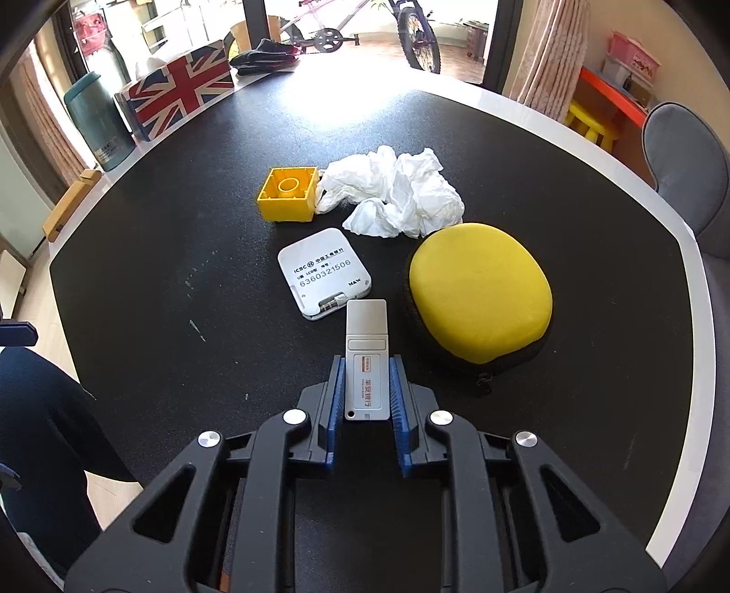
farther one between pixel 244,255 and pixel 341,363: Pixel 244,255.
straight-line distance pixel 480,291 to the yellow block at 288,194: 12 centimetres.
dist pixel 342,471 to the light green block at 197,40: Light green block not visible.
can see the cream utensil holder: 0.
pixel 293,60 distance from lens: 34 centimetres.
